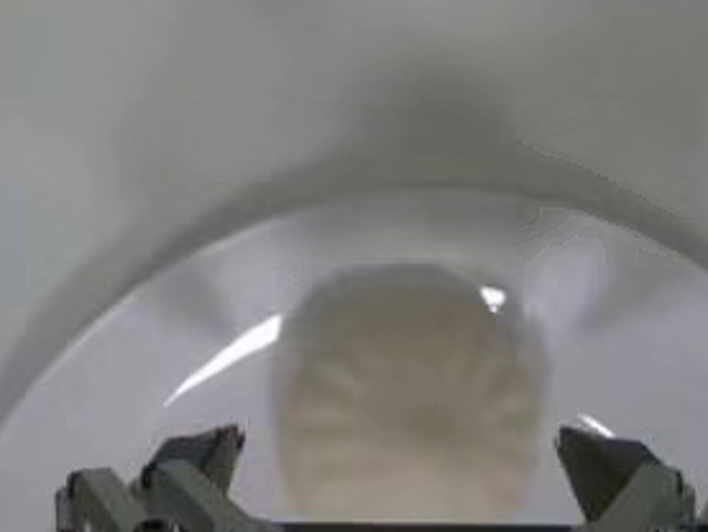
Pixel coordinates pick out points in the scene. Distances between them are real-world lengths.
I'd like to know the distance between pixel (300, 26) and pixel (215, 259). Roughly is fine. 9 centimeters
Estimate depth: pixel (361, 420). Roughly is fine. 28 centimeters
Depth estimate for pixel (359, 257), please. Roughly is fine. 27 centimeters
For the log: distance between pixel (527, 305) and pixel (359, 257)? Roughly is fine. 6 centimeters
If I'm looking through this camera, how far away is pixel (527, 305)? Roughly is fine. 27 centimeters
